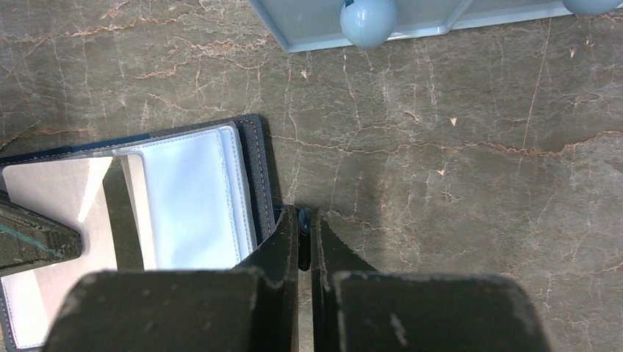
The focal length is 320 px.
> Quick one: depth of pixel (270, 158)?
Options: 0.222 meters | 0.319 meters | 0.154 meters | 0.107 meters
0.154 meters
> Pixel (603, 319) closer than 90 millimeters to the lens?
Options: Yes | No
No
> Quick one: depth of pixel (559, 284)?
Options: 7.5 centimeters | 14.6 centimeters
14.6 centimeters
